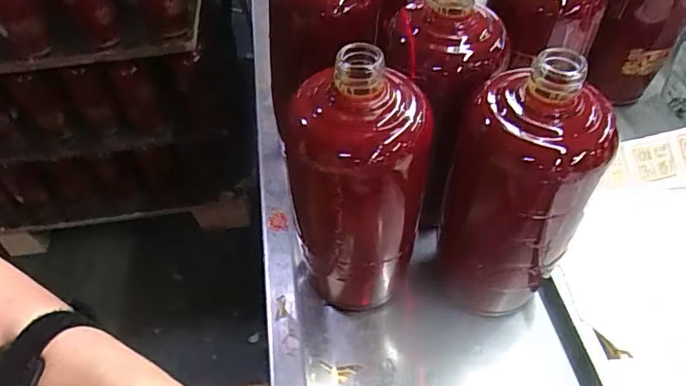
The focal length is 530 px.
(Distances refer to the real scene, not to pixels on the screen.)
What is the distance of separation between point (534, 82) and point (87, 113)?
38.58 inches

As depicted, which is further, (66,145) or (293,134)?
(66,145)

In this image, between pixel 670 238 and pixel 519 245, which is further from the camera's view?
pixel 670 238

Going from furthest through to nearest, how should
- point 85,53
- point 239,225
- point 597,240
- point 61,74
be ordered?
point 239,225
point 61,74
point 85,53
point 597,240

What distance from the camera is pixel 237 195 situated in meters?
1.23

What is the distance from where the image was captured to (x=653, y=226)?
1.348 ft

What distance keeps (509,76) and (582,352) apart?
7.80 inches

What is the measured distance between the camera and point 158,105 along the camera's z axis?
1035 mm

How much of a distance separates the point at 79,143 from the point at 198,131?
0.23 metres

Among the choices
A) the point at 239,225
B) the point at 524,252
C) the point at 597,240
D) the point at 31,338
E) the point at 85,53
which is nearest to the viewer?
the point at 31,338

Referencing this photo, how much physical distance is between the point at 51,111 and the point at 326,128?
949 millimetres

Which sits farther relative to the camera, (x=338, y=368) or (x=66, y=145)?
(x=66, y=145)

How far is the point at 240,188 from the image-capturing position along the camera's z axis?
121.6cm

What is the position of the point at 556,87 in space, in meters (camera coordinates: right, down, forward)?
(0.104, -0.051, 0.257)

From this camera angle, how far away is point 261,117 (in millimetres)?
519

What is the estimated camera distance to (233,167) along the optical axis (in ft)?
3.91

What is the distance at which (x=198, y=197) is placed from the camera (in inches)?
48.02

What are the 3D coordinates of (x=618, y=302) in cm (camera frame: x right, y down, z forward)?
(19.2, 7.6, 36.7)

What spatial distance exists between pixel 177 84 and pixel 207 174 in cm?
23.8

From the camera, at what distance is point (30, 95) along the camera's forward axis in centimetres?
100.9

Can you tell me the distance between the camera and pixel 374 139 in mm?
268

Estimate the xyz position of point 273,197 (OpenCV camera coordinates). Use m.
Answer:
(-0.059, 0.004, 0.446)

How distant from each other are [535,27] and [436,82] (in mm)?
120
